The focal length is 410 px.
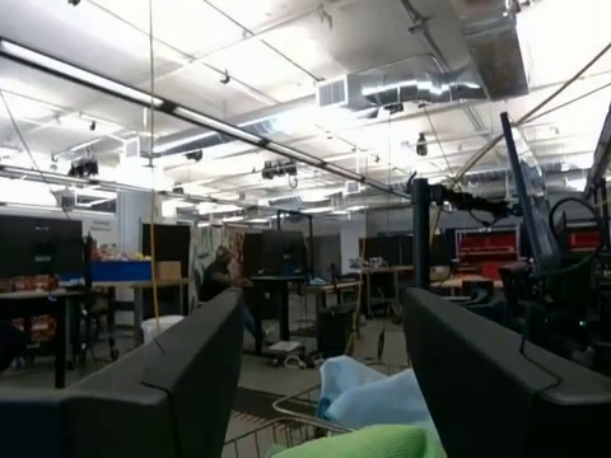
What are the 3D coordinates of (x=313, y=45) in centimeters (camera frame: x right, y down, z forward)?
(7.4, -174.0, 391.4)

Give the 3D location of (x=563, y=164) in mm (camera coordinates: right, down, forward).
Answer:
(3228, -807, 5290)

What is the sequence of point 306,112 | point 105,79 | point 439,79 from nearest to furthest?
point 105,79, point 439,79, point 306,112

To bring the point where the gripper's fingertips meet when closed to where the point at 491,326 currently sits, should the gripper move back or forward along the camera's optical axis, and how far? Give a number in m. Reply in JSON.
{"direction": "back", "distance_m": 0.027}

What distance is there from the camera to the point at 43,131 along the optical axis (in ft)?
16.734

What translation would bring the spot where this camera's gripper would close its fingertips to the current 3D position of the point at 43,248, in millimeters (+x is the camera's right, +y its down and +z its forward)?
(-1889, 121, 2757)

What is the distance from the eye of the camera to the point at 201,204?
5.814 meters

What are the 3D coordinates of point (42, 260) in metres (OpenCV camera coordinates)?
(-1.892, 0.224, 2.864)

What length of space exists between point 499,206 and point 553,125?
4542mm

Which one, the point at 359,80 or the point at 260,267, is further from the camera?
the point at 260,267

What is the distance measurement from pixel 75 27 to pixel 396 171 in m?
4.224

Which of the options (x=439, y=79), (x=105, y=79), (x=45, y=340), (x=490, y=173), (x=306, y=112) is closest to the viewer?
(x=105, y=79)

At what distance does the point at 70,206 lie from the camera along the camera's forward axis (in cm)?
538.5

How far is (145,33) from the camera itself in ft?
11.479

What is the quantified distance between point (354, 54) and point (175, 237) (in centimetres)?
281.9

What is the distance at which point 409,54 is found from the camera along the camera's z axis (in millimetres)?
4145

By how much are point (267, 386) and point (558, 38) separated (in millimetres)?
4045

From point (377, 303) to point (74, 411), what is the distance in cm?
585.8

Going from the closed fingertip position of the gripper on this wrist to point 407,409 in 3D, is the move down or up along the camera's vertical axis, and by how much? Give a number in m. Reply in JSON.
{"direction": "down", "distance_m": 0.200}

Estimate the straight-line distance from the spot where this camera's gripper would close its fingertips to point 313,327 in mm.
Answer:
5573

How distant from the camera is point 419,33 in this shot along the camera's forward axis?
12.090 ft

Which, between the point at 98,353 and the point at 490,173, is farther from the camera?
the point at 490,173

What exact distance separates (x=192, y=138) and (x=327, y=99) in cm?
200.4

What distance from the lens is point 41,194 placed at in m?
5.233

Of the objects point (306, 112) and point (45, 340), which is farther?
point (306, 112)

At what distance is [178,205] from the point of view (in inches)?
227.54

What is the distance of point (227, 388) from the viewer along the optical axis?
88mm
